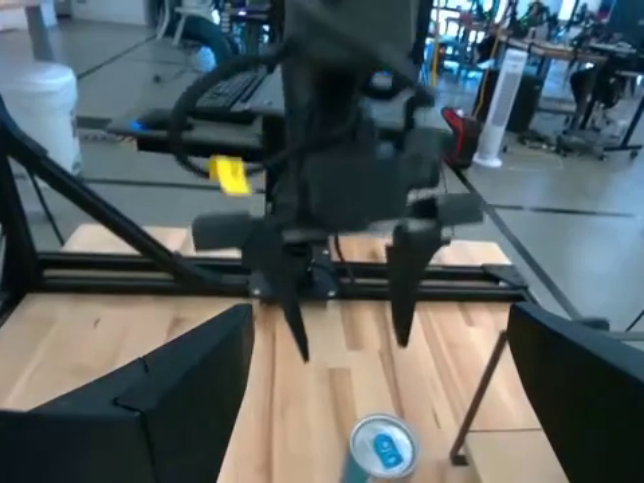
Tell me how far into the scene the point at (315,146) sits, measured from the camera. Answer in meters.
=> 0.25 meters
So how far is the point at (315,146) from the point at (125,173) (meters)?
=> 2.78 meters
depth of the point at (54,102)
Answer in meters.
=> 2.30 meters
Which is the far one, the point at (636,223) or the point at (510,34)?
=> The point at (510,34)
Need depth of the point at (556,310) from the camera. Answer in meters.
=> 2.04 meters
How far does the point at (10,24) lie from the point of view of this shot (meters)?
=> 2.92 meters
Camera-to-point at (125,173) range (meters)?
=> 2.73 meters
Between the point at (556,310) and the point at (10,24), how far is it (meters)?
=> 3.72 meters
